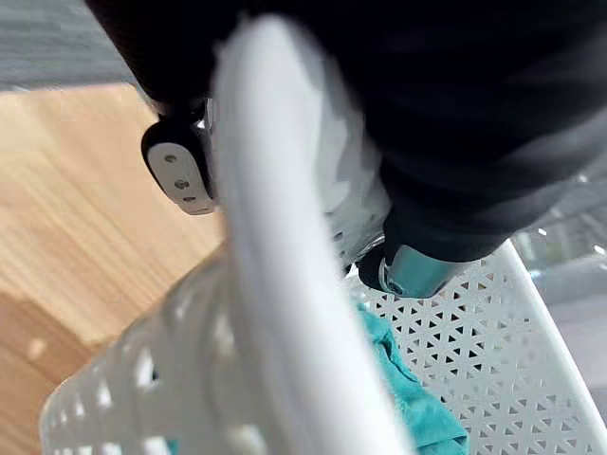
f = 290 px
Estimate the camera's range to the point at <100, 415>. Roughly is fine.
The camera is 4in from the point at <100, 415>.
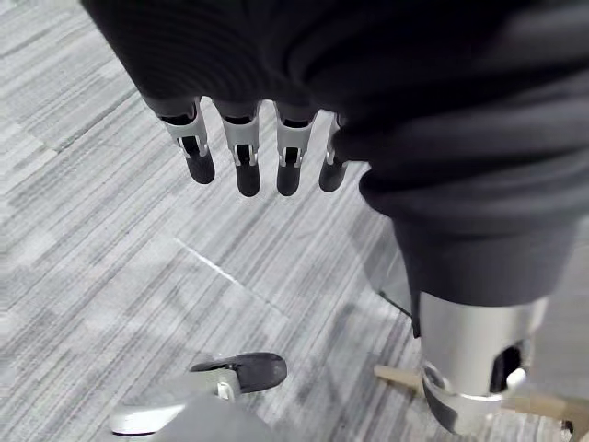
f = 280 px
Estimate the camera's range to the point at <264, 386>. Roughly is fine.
The camera is 21in from the point at <264, 386>.
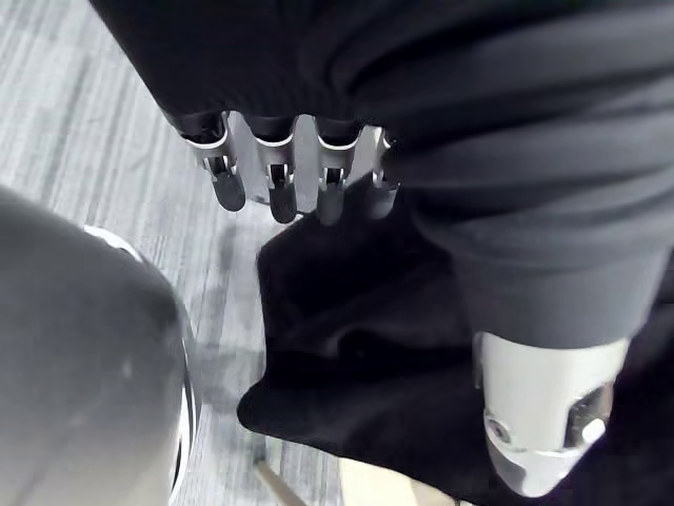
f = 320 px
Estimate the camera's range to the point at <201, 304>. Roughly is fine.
The camera is 22in from the point at <201, 304>.
